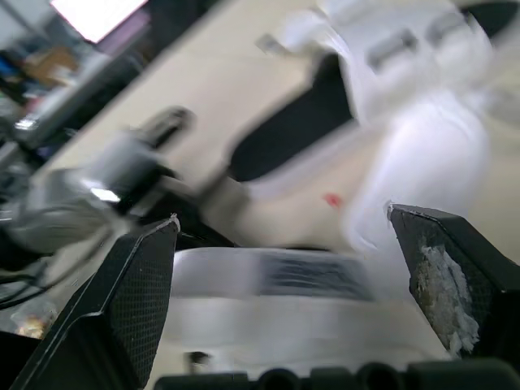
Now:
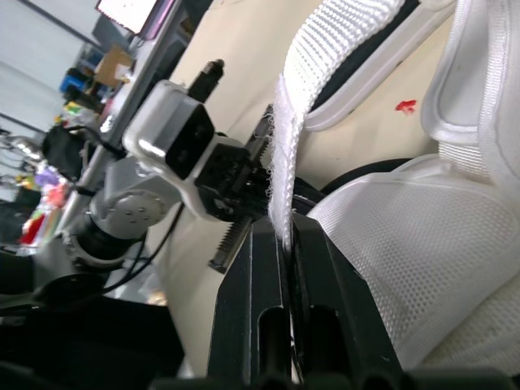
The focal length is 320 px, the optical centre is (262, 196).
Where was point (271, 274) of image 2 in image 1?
on the gripper
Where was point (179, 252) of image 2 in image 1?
hidden
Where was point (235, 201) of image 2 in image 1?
hidden
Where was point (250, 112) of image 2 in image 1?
[194, 162]
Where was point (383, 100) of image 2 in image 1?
[314, 188]
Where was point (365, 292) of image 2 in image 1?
on the gripper
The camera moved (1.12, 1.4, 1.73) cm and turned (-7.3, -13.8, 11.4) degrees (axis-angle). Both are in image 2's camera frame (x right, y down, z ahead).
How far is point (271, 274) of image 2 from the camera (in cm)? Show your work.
In image 1: it moves with the camera, so can't triangulate
Depth by eye ≈ 6.7 cm
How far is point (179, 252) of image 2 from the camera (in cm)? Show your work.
In image 1: hidden, so can't triangulate
Depth by eye ≈ 34.4 cm
